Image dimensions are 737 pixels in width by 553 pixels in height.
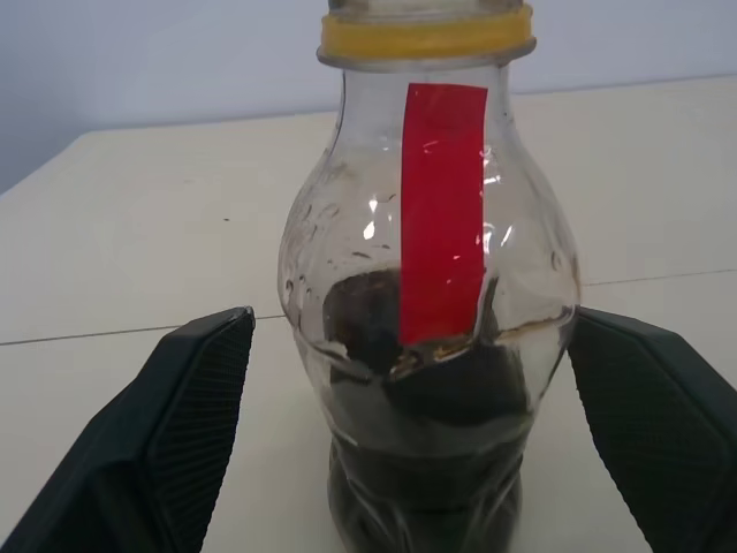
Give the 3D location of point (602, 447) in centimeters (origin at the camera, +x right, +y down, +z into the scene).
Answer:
(4.3, 3.1, 8.3)

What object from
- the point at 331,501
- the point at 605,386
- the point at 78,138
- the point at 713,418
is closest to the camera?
the point at 713,418

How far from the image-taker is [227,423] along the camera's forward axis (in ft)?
0.269

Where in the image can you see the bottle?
(428, 310)

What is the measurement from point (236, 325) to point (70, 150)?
549 mm

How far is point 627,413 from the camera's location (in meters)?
0.076

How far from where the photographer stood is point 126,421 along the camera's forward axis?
60mm

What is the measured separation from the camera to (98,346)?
226 mm

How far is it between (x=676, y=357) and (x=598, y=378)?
18 millimetres

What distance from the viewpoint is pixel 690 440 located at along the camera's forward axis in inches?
2.45

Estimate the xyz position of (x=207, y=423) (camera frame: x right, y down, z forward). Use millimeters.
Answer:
(-26, 23, 73)

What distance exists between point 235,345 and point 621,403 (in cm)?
7.0

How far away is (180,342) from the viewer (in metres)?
0.074

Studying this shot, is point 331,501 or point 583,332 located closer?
point 583,332

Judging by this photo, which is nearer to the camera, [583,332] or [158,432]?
[158,432]

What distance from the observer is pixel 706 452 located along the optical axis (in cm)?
6.0

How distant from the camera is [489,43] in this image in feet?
0.216

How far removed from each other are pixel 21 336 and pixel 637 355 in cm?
27.7

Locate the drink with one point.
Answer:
(426,426)
